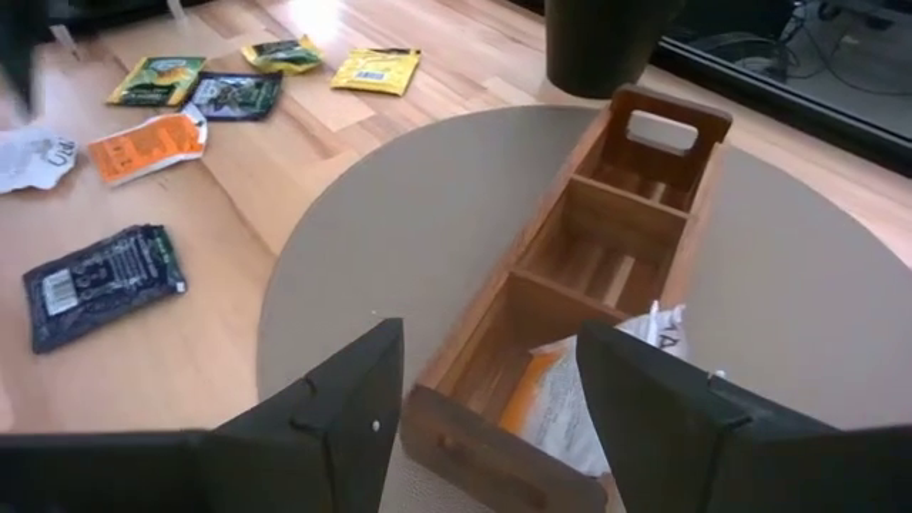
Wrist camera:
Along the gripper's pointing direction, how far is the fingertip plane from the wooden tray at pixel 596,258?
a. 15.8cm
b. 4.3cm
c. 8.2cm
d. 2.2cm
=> a. 15.8cm
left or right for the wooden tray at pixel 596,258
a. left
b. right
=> b. right
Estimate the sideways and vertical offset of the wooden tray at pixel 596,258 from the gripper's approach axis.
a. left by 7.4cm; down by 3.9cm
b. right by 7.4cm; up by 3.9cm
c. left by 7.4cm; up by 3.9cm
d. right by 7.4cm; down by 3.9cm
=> d. right by 7.4cm; down by 3.9cm
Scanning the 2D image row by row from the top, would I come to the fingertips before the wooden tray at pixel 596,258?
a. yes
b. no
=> b. no
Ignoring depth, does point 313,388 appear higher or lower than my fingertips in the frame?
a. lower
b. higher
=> a. lower
